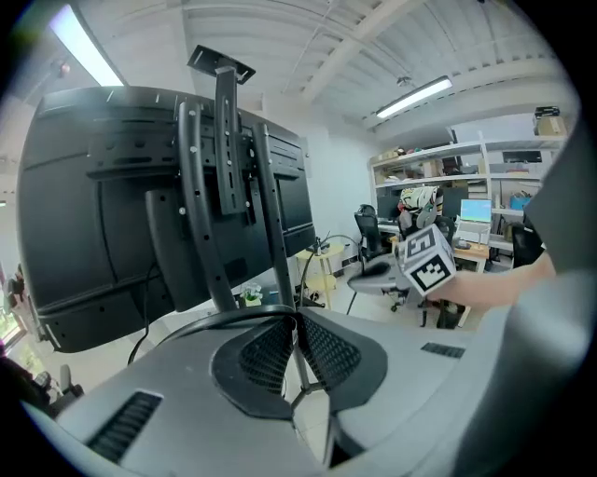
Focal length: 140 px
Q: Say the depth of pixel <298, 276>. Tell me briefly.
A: 190cm, roughly.
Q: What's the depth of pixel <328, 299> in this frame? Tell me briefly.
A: 153cm.
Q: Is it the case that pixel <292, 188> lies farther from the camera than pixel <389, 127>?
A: No
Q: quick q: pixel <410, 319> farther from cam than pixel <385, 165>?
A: No
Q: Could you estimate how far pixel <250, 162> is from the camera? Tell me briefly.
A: 40cm.
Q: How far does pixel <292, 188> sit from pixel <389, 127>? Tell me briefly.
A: 359cm
